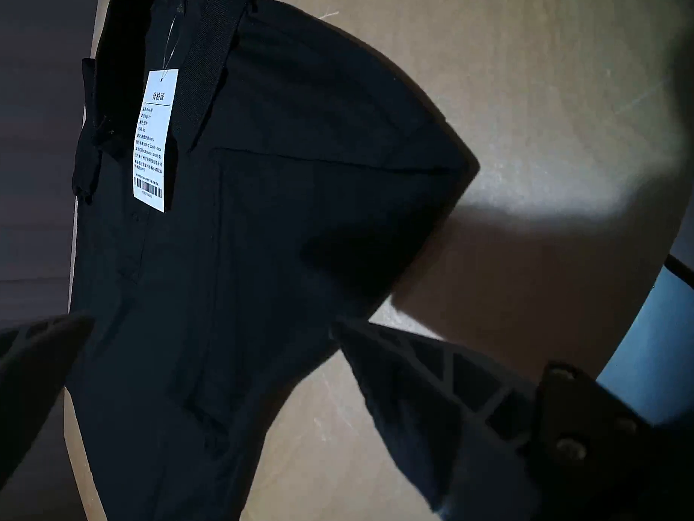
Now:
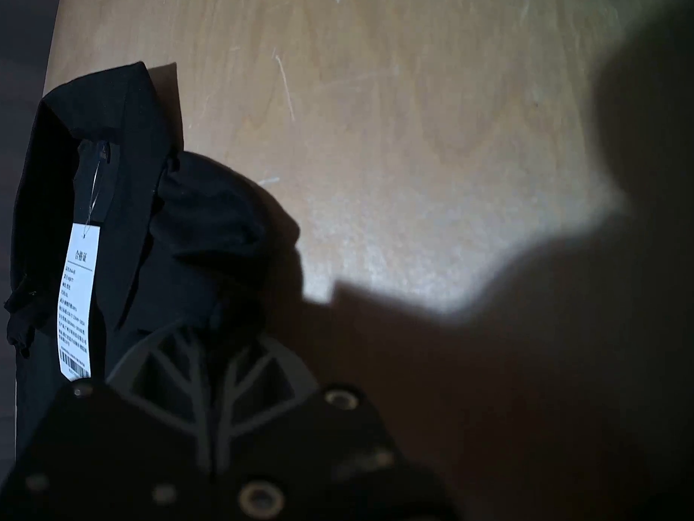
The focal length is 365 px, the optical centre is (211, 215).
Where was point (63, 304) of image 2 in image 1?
[140, 137]
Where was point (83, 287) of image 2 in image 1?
[160, 121]
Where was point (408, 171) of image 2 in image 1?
[424, 3]
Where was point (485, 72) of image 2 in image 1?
out of view
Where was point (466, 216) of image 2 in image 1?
[454, 29]
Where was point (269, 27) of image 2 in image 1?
out of view
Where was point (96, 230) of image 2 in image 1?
[174, 73]
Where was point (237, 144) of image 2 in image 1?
out of view
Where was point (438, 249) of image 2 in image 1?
[436, 50]
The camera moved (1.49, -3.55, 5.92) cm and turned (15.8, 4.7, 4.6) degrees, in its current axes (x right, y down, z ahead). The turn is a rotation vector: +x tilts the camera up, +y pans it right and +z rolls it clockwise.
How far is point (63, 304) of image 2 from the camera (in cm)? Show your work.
In image 1: (140, 137)
Lens distortion: small
Corrected for the turn = (140, 137) rotated by (-15.8, -4.7, -4.6) degrees = (108, 245)
Disparity in y = 245 - 304 = -59 px
Pixels from centre = 245 - 215 = 30 px
Depth = (focal length * move down - pixels from centre * move ahead) / disparity = (365 * (-3.55) - 30 * 5.92) / (-59) = (-1295.75 - 177.6) / (-59) = -1473.35 / (-59) = 25.0 cm
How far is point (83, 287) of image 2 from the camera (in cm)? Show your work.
In image 1: (160, 121)
Lens distortion: small
Corrected for the turn = (160, 121) rotated by (-15.8, -4.7, -4.6) degrees = (128, 228)
Disparity in y = 228 - 287 = -59 px
Pixels from centre = 228 - 215 = 13 px
Depth = (focal length * move down - pixels from centre * move ahead) / disparity = (365 * (-3.55) - 13 * 5.92) / (-59) = (-1295.75 - 76.96) / (-59) = -1372.71 / (-59) = 23.3 cm
